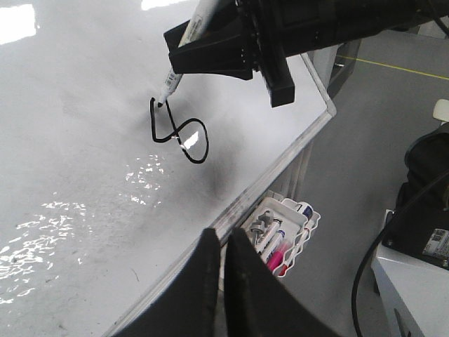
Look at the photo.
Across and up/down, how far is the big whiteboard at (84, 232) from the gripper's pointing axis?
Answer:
10.7 cm left, 7.9 cm down
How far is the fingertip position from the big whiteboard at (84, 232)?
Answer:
roughly 19.1 cm
